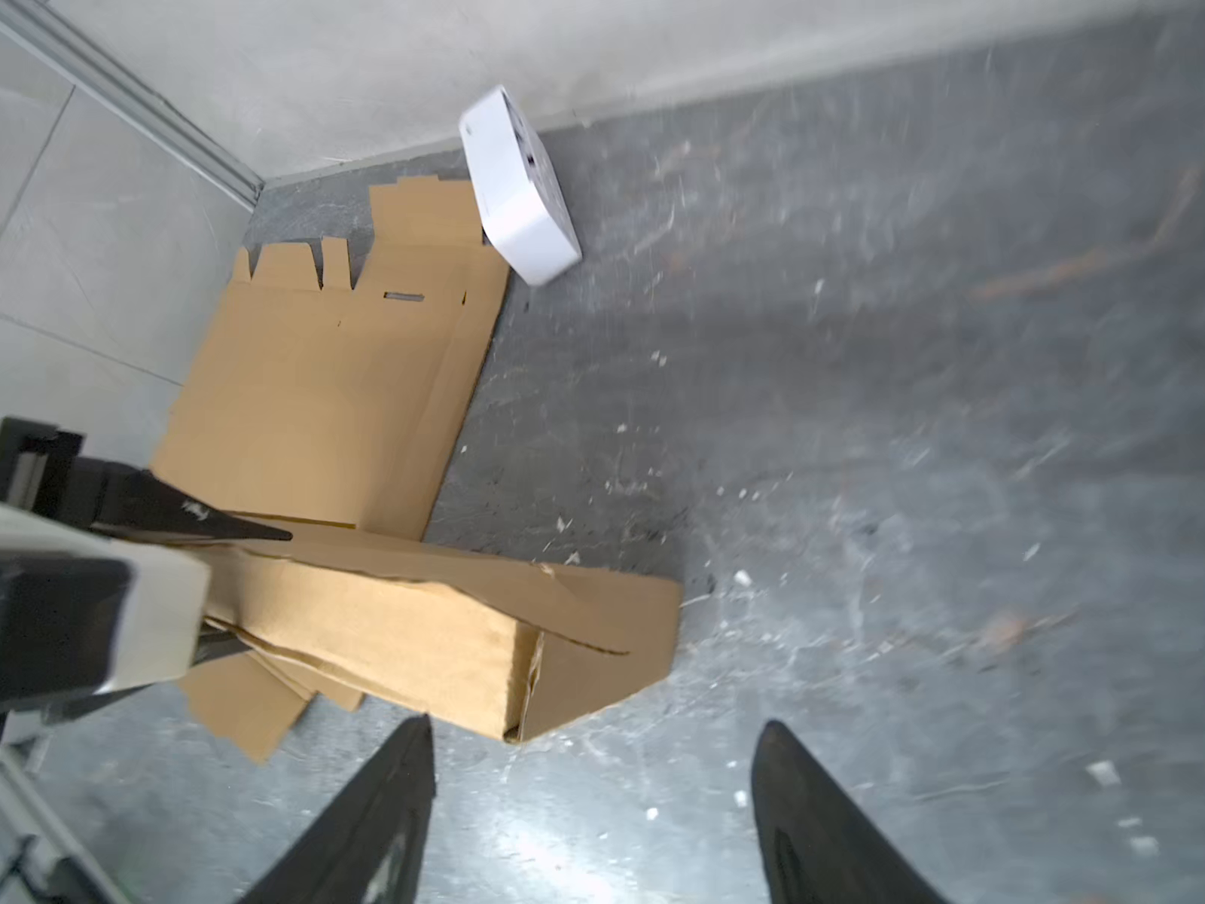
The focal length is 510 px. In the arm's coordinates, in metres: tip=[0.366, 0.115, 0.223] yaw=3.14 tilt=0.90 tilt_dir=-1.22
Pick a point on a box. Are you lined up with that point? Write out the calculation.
Box: pixel (511, 171)
Going straight down, the gripper lands at: (743, 685)
Offset right in the image: about -0.115 m
Offset up in the image: about 0.316 m
Image right, in the arm's axes = (cos(yaw), sin(yaw)) = (cos(3.14), sin(3.14)) = (-1.000, 0.002)
Image up, in the arm's axes = (-sin(yaw), cos(yaw)) = (-0.002, -1.000)
Move = offset right * image right + offset up * image up = -0.115 * (-1.000, 0.002) + 0.316 * (-0.002, -1.000) = (0.114, -0.316) m
Target = tip + move = (0.366, 0.115) + (0.114, -0.316) = (0.480, -0.201) m
Length of the move = sqrt(0.114^2 + (-0.316)^2) = 0.336 m
Lined up (within 0.02 m)? 0.336 >= 0.02, so no
